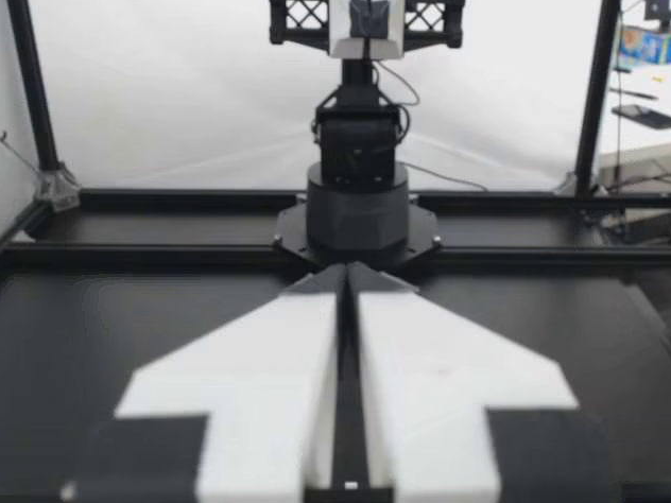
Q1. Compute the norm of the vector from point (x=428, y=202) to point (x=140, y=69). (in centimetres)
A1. Approx. 44.5 cm

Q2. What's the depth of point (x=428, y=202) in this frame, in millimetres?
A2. Approx. 912 mm

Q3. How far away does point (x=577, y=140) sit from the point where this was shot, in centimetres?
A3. Approx. 92.5 cm

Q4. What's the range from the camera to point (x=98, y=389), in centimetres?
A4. Approx. 58.5 cm

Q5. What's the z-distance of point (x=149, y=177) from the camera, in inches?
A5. Approx. 40.5 in

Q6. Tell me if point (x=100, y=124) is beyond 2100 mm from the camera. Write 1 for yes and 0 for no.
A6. 0

